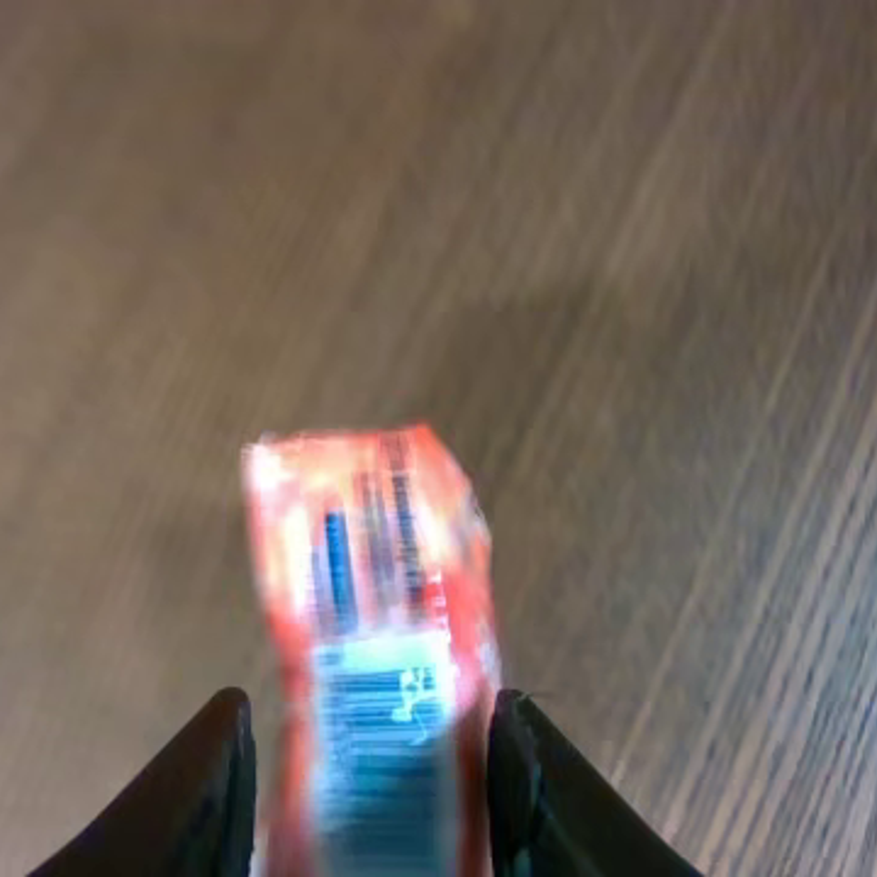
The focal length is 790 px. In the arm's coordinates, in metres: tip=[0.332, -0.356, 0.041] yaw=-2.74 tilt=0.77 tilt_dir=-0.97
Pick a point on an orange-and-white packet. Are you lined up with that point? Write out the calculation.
Orange-and-white packet: pixel (364, 515)
Spot straight below the gripper: (367, 726)
Offset right in the picture: about 0.002 m
Offset up in the picture: about 0.022 m
Picture right, in the arm's axes = (cos(yaw), sin(yaw)) = (cos(-2.74), sin(-2.74)) = (-0.920, -0.391)
Picture up, in the arm's axes = (-sin(yaw), cos(yaw)) = (0.391, -0.920)
Move = offset right * picture right + offset up * picture up = 0.002 * (-0.920, -0.391) + 0.022 * (0.391, -0.920) = (0.007, -0.021) m
Goal = tip + move = (0.332, -0.356) + (0.007, -0.021) = (0.339, -0.377) m
Length of the move = sqrt(0.007^2 + (-0.021)^2) = 0.022 m
Lined up (within 0.02 m)? 0.022 >= 0.02, so no
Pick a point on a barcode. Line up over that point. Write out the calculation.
Barcode: pixel (386, 805)
Spot straight below the gripper: (367, 726)
Offset right in the picture: about 0.004 m
Offset up in the picture: about -0.008 m
Picture right, in the arm's axes = (cos(yaw), sin(yaw)) = (cos(-2.74), sin(-2.74)) = (-0.920, -0.391)
Picture up, in the arm's axes = (-sin(yaw), cos(yaw)) = (0.391, -0.920)
Move = offset right * picture right + offset up * picture up = 0.004 * (-0.920, -0.391) + (-0.008) * (0.391, -0.920) = (-0.007, 0.006) m
Goal = tip + move = (0.332, -0.356) + (-0.007, 0.006) = (0.325, -0.350) m
Length of the move = sqrt((-0.007)^2 + 0.006^2) = 0.009 m
Lined up before the move (within 0.02 m)? 0.009 < 0.02, so yes
